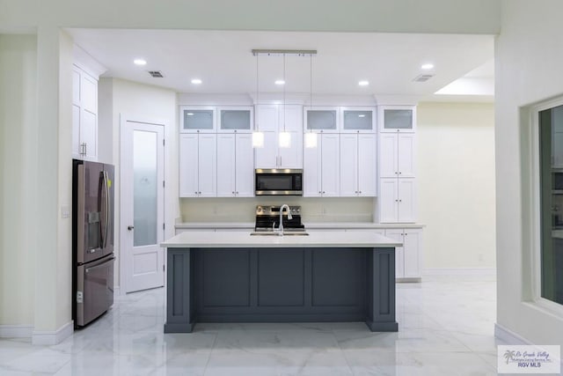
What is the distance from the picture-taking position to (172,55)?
433cm

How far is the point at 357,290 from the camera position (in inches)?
161

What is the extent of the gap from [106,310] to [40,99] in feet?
7.57

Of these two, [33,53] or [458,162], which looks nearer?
[33,53]

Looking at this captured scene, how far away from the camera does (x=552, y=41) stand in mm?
2990

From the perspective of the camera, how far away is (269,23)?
12.1 ft

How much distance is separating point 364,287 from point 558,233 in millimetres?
1779

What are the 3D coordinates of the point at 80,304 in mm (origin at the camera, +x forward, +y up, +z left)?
(3844, -1140, 1973)

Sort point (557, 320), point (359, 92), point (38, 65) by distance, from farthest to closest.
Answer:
point (359, 92)
point (38, 65)
point (557, 320)

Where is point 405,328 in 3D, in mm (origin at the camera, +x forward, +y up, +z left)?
(3920, -1409, -1237)

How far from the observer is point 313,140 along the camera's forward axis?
4055 mm

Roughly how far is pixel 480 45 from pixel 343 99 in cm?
241

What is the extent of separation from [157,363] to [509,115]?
3707 millimetres

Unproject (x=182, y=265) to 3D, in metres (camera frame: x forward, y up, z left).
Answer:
(3.74, -0.74, 0.95)

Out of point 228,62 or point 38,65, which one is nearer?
point 38,65

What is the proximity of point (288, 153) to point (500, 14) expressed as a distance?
3288 mm

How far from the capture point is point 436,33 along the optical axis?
12.3ft

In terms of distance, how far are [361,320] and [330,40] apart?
2.88 metres

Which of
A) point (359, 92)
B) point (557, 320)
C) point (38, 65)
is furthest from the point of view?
point (359, 92)

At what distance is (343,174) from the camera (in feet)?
20.3

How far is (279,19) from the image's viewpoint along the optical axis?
145 inches

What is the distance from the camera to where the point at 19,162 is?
369 cm

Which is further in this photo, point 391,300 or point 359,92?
point 359,92
